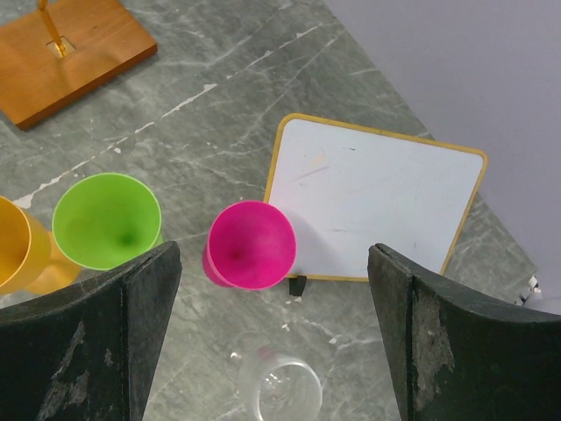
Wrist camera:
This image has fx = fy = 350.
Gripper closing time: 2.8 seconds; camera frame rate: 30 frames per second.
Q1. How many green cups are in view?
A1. There is one green cup.

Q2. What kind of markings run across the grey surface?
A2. Pale, marble-like veins

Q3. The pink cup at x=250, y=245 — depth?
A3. Approximately 16 in.

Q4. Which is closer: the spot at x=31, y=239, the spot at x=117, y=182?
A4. The spot at x=31, y=239.

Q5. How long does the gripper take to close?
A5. The gripper takes 2.8 seconds to close.

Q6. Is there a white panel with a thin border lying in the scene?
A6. Yes, there is a white panel with a thin tan border.

